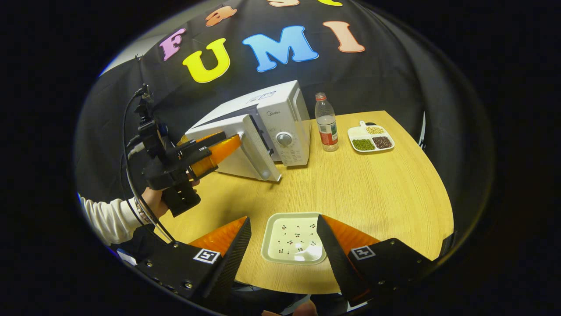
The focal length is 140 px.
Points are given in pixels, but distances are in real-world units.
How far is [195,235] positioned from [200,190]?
251 millimetres

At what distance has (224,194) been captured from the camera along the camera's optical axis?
0.481m

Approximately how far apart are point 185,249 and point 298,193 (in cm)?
34.7

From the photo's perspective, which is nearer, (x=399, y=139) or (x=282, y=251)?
(x=282, y=251)

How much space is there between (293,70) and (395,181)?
697 mm

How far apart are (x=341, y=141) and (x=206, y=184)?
609 millimetres

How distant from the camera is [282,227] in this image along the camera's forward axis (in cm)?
31.6

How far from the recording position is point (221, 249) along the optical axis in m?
0.080

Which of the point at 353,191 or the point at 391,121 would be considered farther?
the point at 391,121

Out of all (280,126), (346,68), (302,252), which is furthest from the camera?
(346,68)

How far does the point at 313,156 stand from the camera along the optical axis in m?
0.487

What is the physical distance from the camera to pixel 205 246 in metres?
0.078

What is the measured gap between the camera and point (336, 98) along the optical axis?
2.107 ft

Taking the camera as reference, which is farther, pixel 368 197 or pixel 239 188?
pixel 239 188

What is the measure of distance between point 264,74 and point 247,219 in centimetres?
75.1

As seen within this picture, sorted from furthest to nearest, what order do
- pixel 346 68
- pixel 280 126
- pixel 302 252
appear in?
1. pixel 346 68
2. pixel 280 126
3. pixel 302 252

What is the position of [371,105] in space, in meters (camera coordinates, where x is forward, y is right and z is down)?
(0.615, 0.512, -0.361)

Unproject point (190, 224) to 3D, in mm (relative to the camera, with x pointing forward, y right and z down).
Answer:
(403, -348, 276)

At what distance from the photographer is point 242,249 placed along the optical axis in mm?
101

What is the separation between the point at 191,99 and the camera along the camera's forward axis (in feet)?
2.304

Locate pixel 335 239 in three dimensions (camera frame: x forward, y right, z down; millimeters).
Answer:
(93, 45, 74)

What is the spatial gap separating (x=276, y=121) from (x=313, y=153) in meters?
0.214

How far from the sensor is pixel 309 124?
1.823ft
